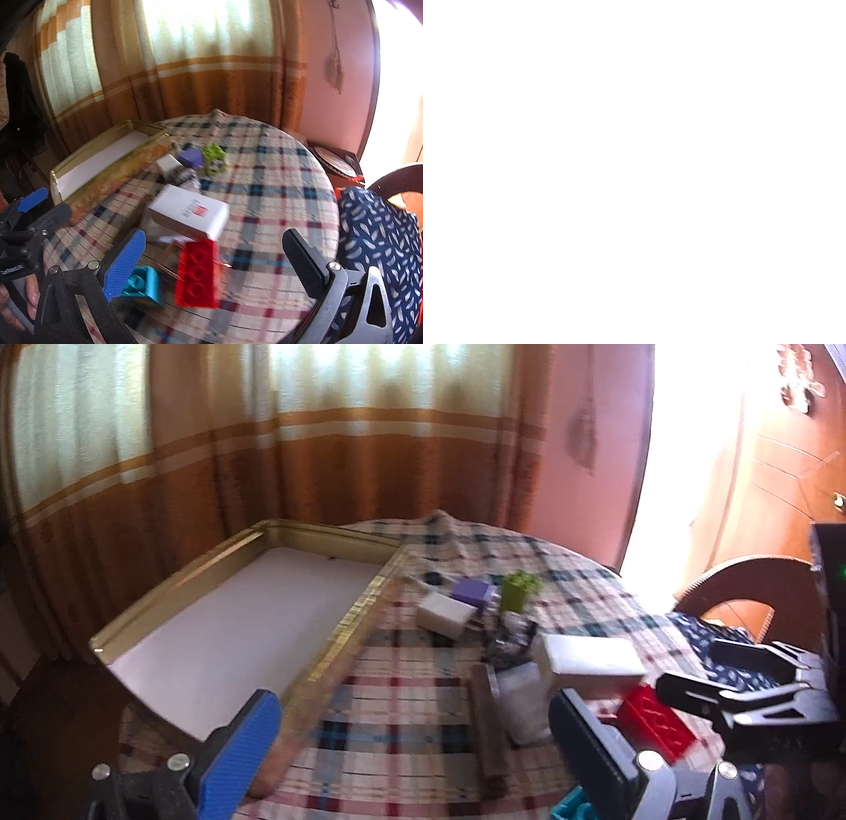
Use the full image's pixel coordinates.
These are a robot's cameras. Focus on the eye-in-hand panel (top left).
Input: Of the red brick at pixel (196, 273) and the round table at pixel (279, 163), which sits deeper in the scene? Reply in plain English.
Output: Comparing the round table at pixel (279, 163) and the red brick at pixel (196, 273), the more distant object is the round table.
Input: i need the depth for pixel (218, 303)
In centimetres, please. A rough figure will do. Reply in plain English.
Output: The camera sees pixel (218, 303) at a depth of 12cm.
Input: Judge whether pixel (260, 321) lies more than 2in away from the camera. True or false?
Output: true
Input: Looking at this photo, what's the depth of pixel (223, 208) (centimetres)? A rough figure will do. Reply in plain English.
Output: From the viewpoint of this photo, pixel (223, 208) is 16cm away.
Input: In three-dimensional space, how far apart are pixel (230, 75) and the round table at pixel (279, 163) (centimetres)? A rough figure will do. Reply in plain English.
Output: The real-world distance between pixel (230, 75) and the round table at pixel (279, 163) is approximately 49cm.
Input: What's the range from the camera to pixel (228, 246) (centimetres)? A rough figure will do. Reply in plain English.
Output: Seen from the camera, pixel (228, 246) lies at a depth of 18cm.
